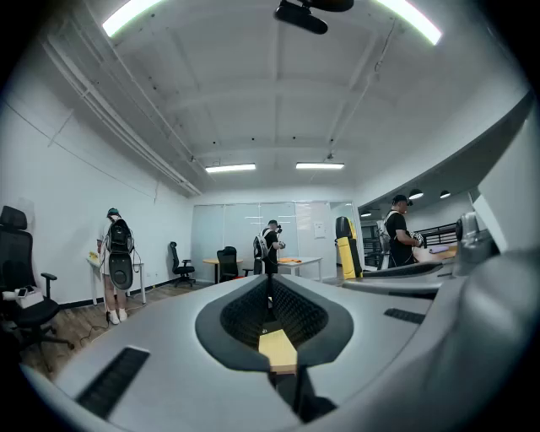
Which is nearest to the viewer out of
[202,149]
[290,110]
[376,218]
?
[290,110]

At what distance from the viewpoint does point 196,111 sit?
7.253 feet

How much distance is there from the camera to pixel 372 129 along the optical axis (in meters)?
2.660

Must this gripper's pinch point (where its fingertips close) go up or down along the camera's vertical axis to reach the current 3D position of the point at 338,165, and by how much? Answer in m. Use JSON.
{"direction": "up", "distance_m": 1.334}

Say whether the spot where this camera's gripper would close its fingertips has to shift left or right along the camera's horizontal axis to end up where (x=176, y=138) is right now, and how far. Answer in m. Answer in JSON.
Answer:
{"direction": "left", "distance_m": 2.343}

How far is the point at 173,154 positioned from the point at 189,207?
1823 millimetres

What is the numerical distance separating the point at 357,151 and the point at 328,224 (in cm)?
263.7

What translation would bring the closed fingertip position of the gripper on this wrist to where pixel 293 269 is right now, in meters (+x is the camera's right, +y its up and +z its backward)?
(0.446, -0.982, -2.166)

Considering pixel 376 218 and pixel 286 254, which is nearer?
pixel 286 254

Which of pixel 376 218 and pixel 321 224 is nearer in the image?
pixel 321 224

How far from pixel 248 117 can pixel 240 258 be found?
381.6cm

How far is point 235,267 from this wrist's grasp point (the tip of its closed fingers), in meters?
2.684

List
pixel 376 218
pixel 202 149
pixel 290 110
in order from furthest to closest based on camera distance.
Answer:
1. pixel 376 218
2. pixel 202 149
3. pixel 290 110

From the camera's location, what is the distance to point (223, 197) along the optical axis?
13.675ft

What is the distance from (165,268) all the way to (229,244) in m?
2.013

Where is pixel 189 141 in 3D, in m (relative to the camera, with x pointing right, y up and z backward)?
(-2.276, 2.106, -3.008)

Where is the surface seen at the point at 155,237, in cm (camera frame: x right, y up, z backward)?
(-289.5, -58.1, -260.5)

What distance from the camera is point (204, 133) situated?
2.865 m

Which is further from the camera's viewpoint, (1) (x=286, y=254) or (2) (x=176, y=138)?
(1) (x=286, y=254)

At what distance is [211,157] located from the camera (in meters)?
3.591

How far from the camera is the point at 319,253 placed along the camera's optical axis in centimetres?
376.1

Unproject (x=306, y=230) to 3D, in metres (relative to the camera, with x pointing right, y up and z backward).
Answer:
(1.191, -0.507, -3.936)

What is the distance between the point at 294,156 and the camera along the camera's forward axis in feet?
12.793

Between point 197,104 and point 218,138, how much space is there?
113.6 cm

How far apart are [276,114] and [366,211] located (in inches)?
244.30

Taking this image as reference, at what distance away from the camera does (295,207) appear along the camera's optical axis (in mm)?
4117

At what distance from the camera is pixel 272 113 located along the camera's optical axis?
2.526m
